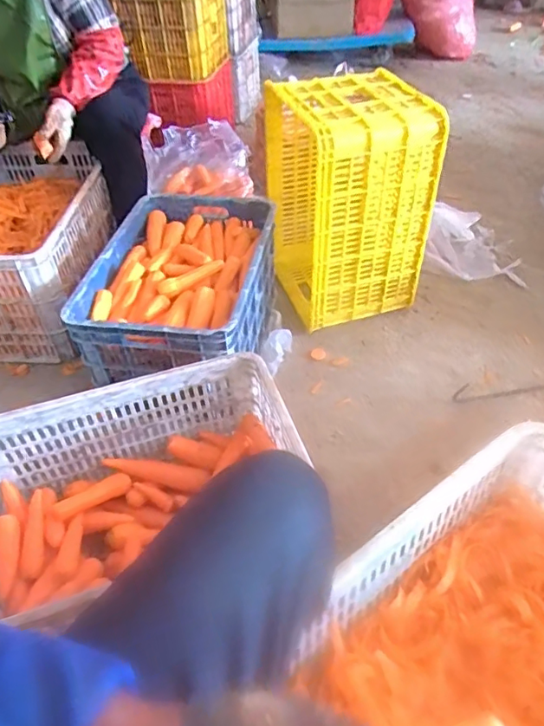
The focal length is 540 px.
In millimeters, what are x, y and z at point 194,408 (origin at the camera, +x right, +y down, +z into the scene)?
(-144, 84, 1002)

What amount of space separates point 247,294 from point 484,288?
0.782m

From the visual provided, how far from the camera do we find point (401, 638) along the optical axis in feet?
2.303

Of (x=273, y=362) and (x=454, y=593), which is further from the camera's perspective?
(x=273, y=362)

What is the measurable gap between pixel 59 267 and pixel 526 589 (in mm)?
1124

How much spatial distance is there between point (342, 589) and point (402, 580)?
0.515 ft

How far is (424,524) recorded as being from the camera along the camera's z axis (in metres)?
0.695

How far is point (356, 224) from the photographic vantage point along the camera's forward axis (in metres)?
1.225

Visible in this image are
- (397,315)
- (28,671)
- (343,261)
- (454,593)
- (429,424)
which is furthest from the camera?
(397,315)

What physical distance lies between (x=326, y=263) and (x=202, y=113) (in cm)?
114.3

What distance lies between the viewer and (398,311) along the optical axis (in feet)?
4.779

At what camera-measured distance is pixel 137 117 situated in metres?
1.589

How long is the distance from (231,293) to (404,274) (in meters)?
0.455

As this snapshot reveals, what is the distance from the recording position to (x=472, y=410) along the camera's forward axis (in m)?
1.180

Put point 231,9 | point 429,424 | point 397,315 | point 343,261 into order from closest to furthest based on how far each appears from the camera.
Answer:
1. point 429,424
2. point 343,261
3. point 397,315
4. point 231,9

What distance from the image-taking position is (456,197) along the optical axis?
1814 millimetres

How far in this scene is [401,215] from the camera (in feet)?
4.101

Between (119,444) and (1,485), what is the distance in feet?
0.689

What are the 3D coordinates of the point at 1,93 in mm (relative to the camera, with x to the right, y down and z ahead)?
(-732, -729, 1457)

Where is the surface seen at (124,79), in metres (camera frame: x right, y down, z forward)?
(-0.431, -0.828, 1.574)

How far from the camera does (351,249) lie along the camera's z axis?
1266 millimetres

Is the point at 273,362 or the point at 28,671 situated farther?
the point at 273,362

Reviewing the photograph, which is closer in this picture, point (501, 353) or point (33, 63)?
point (501, 353)
